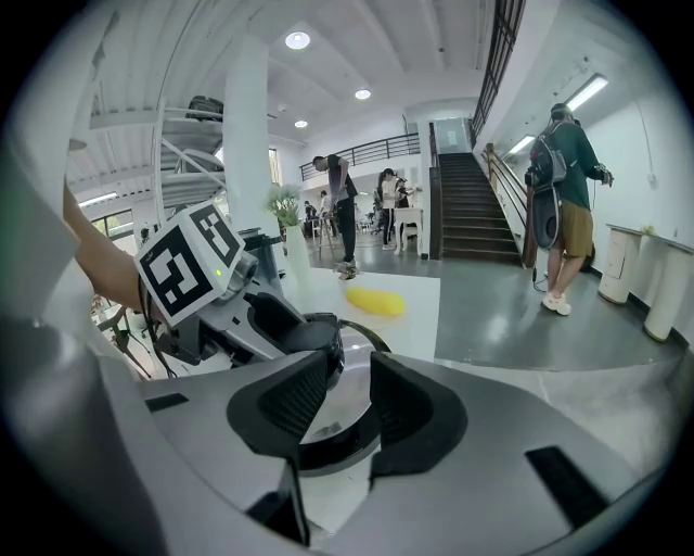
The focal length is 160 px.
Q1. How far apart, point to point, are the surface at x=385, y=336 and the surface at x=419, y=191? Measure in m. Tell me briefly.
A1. Somewhere around 2.55 m.

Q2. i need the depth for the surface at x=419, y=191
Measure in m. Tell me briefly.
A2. It's about 2.23 m away.

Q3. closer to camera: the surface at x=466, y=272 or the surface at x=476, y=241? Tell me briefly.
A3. Pretty sure it's the surface at x=466, y=272.

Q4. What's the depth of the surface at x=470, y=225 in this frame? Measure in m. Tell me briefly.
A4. Looks like 2.34 m.

